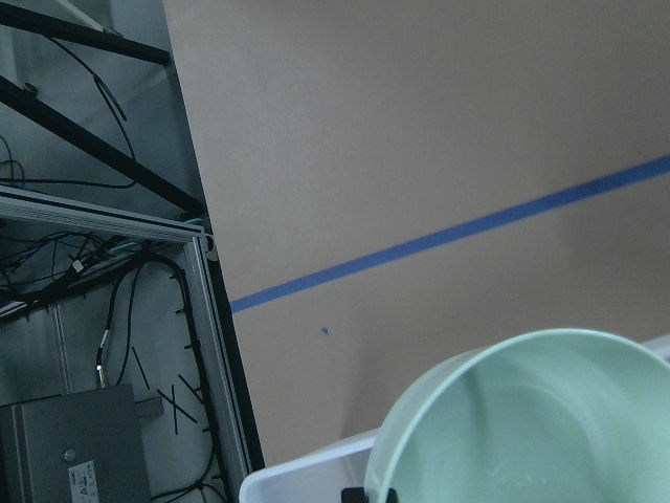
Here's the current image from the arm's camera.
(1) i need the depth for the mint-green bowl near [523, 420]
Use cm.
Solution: ~20.8cm
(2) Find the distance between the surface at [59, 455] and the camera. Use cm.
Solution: ~101.8cm
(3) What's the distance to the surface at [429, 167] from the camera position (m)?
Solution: ~0.341m
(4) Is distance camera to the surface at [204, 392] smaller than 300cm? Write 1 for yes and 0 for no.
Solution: 1
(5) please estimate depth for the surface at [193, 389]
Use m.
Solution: ~1.268m
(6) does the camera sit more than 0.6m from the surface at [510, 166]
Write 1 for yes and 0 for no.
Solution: 0
